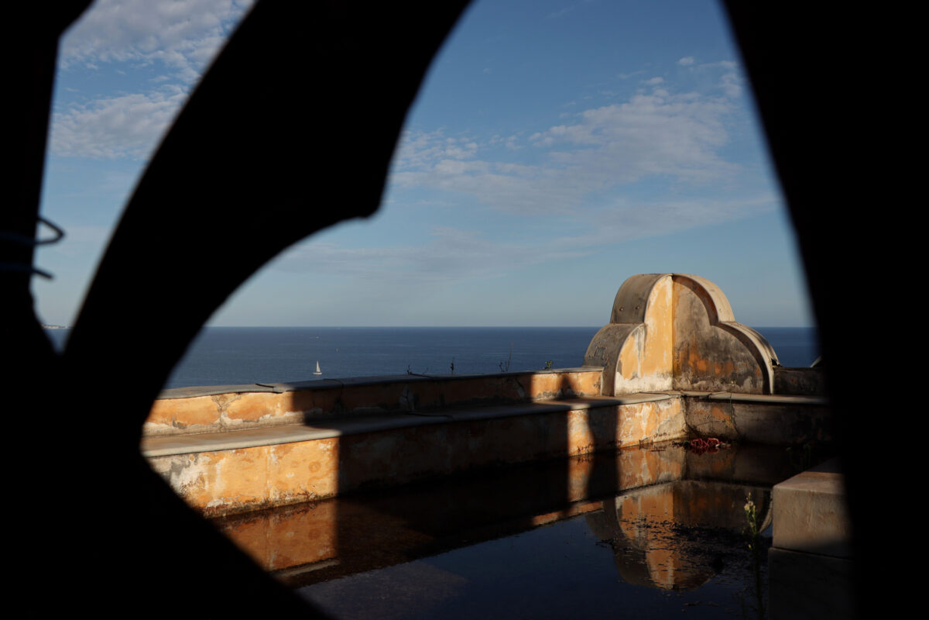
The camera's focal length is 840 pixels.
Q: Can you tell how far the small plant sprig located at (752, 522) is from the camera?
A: Approx. 14.6 ft.
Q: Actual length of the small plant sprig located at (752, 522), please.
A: Approx. 1.0 ft.
